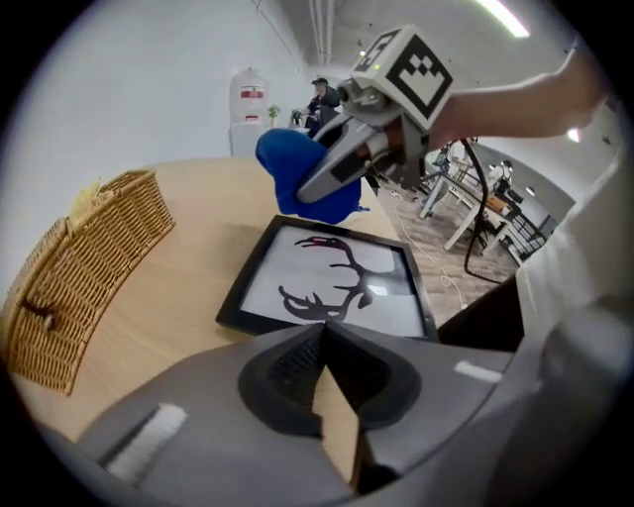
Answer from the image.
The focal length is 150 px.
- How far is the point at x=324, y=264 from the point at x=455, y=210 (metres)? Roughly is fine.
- 3.98 metres
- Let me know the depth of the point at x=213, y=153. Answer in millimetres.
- 888 millimetres
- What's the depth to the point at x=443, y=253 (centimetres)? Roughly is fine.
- 151 centimetres
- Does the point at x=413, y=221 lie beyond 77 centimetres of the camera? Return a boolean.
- true
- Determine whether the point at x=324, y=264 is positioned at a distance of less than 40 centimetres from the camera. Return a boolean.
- true
